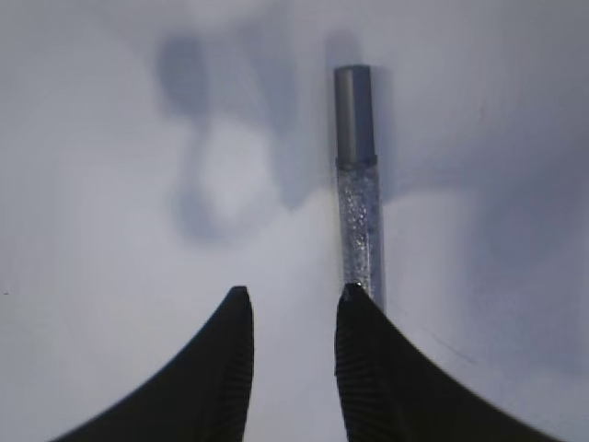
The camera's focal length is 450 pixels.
### To aim at the silver glitter glue tube, where should the TCP go, across and up or down, in inches? Roughly is fine.
1 in right, 0 in up

### Would the hand remain short of the silver glitter glue tube following a 3 in forward move along its axis?
no

